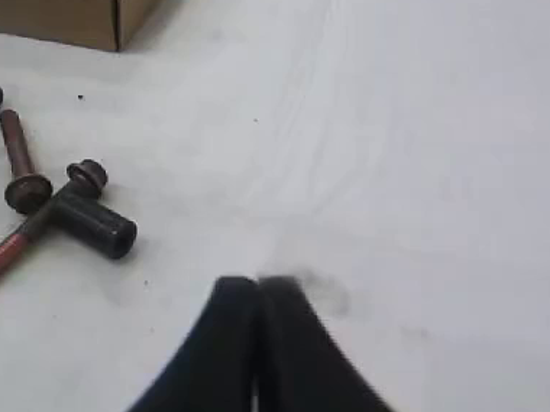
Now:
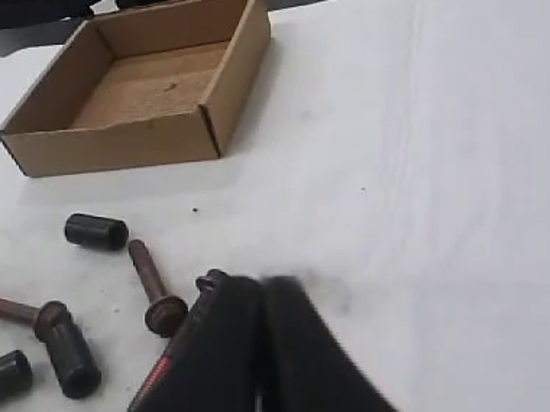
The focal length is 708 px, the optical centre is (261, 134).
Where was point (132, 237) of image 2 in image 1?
[6, 106]
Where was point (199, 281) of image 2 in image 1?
[71, 167]
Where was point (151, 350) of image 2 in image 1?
[4, 223]
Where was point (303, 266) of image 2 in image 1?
[179, 178]
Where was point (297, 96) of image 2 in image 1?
[210, 12]
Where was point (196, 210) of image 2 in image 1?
[81, 97]
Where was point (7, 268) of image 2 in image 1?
out of view
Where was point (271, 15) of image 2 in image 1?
out of view
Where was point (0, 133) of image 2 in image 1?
out of view
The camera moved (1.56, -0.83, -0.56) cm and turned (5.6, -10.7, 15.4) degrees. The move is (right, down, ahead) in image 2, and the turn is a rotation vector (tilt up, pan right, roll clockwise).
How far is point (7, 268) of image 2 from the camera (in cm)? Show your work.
Match in image 1: out of view, so can't triangulate
Estimated depth ≈ 41.2 cm
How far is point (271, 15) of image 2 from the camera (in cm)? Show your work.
Match in image 1: out of view, so can't triangulate
Estimated depth ≈ 58.7 cm
